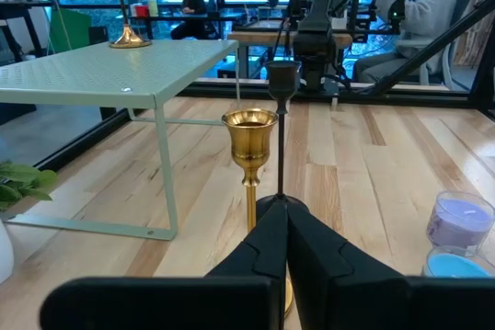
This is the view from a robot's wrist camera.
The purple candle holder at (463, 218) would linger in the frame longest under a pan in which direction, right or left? right
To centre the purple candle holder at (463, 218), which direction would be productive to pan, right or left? right
